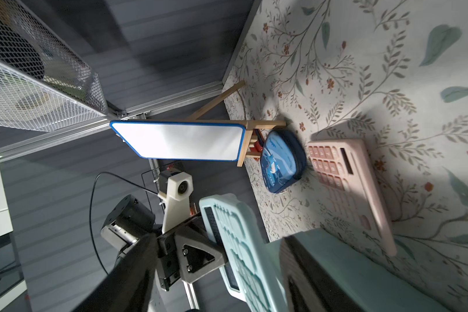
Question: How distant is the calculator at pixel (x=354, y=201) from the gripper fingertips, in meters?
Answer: 0.248 m

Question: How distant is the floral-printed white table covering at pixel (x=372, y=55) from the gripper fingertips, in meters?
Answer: 0.233 m

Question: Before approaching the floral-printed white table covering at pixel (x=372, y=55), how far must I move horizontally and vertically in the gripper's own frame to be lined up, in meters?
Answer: right: 0.159 m; up: 0.066 m

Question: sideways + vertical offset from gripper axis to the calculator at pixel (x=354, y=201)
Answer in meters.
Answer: right: 0.180 m; down: 0.104 m

